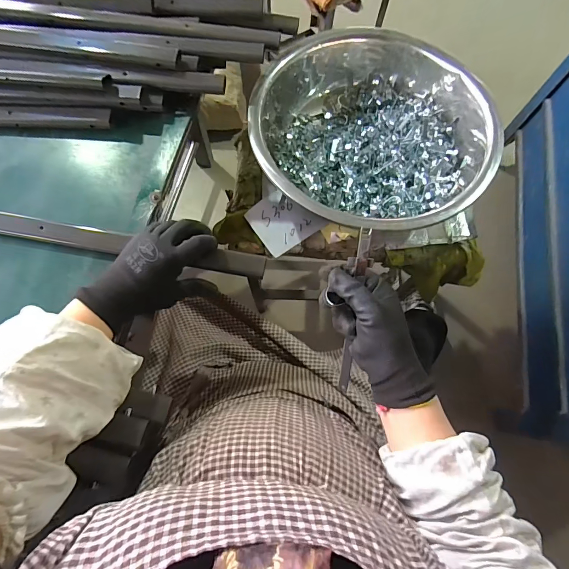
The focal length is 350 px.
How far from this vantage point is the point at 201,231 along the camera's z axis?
42.5 cm

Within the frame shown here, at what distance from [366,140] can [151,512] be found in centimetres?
58.9

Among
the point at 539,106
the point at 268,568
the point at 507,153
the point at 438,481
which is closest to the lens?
the point at 268,568

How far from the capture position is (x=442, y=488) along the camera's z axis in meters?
0.313

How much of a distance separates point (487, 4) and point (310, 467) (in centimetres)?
246.8

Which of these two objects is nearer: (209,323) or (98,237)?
(98,237)

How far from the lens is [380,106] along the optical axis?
2.125ft

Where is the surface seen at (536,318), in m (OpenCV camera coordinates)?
(0.672, 0.090, 0.941)

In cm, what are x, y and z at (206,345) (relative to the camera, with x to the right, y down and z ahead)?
(-12.9, 10.1, 58.9)

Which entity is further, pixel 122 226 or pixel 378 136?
pixel 378 136

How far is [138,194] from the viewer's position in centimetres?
47.6

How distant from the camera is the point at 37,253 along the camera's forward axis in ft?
1.450

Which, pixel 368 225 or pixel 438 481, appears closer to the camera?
pixel 438 481

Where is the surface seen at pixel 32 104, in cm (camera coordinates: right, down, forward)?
(-35.1, -25.0, 49.3)

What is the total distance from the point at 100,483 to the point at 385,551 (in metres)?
0.286

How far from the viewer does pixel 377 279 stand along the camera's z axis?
0.377m

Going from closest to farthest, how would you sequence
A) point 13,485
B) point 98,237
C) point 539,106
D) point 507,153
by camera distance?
point 13,485 → point 98,237 → point 539,106 → point 507,153

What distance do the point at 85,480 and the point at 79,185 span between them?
14.33 inches

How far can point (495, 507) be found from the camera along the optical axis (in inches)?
11.95

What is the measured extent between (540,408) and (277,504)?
0.940 m

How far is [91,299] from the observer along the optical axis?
1.215 feet

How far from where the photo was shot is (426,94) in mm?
633

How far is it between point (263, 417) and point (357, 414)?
0.159 metres
